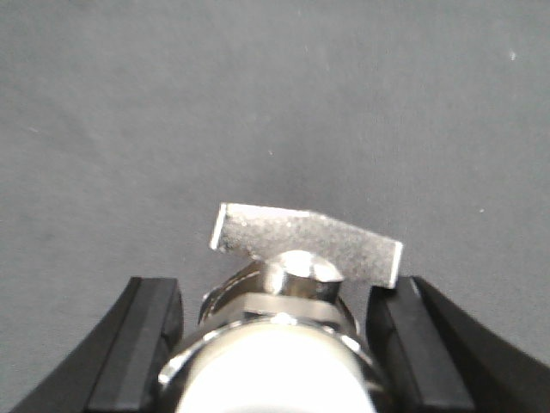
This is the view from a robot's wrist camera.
### How far is the surface at (89, 180) from where the picture was taken?
Options: 45.2 centimeters | 21.7 centimeters
45.2 centimeters

### How far is the surface at (521, 51) from where the picture was taken?
Options: 533.3 centimeters | 58.8 centimeters | 122.6 centimeters | 255.7 centimeters
58.8 centimeters

### How far is the surface at (355, 341) from where the picture was taken?
Options: 26.0 centimeters | 44.1 centimeters | 15.3 centimeters | 9.0 centimeters
9.0 centimeters

### How far is the surface at (66, 335) from where the picture was taken?
Options: 72.0 centimeters | 37.7 centimeters
37.7 centimeters

